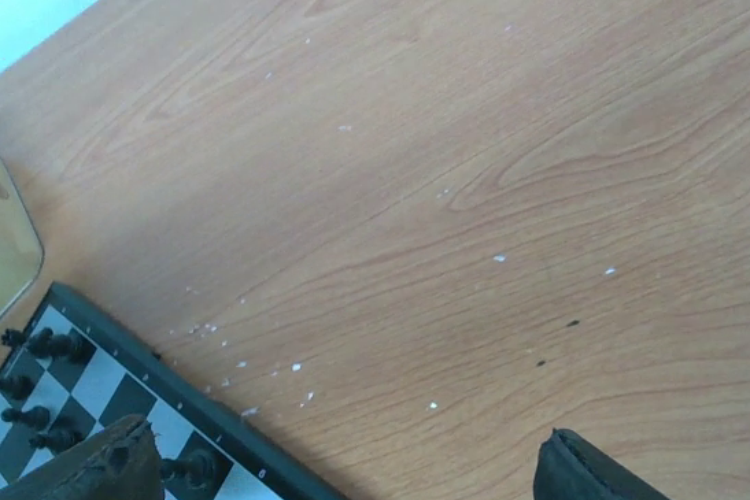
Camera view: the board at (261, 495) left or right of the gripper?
Easy: left.
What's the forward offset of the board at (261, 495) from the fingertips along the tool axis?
9.8 centimetres.
